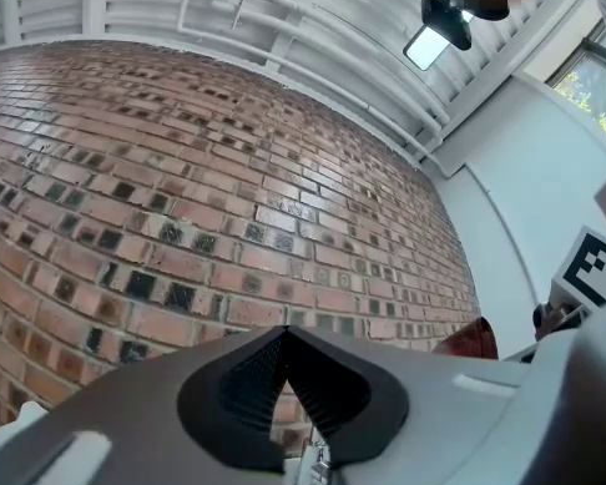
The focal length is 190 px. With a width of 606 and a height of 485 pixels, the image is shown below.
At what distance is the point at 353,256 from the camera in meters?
0.567

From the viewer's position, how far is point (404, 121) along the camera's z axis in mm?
1614

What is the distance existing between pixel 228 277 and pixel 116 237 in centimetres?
24.4

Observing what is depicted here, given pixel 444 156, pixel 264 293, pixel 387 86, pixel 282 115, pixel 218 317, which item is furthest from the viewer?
pixel 444 156

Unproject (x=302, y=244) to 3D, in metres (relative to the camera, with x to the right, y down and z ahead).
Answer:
(-0.001, 0.006, 0.487)

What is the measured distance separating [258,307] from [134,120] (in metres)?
0.656

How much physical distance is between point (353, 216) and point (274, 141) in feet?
1.293

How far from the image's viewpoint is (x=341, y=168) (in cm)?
77.0

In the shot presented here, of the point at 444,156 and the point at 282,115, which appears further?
the point at 444,156

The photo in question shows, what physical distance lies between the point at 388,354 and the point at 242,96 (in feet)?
3.234

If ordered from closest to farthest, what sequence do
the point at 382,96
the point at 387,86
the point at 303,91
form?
1. the point at 303,91
2. the point at 387,86
3. the point at 382,96

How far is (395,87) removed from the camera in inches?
49.74

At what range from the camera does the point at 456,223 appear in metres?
1.423

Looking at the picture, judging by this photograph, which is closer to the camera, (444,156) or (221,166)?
(221,166)

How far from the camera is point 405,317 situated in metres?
0.576

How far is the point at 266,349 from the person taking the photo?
84mm

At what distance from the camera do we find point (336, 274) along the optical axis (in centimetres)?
50.1

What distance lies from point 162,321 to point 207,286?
0.104 m

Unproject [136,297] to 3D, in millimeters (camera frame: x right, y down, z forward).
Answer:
(-289, 99, 251)

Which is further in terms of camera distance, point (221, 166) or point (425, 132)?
point (425, 132)

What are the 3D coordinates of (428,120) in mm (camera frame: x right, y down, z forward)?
(1206, -1136, 1435)

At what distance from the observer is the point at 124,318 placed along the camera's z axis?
22.5 centimetres

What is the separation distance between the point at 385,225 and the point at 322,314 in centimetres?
49.9
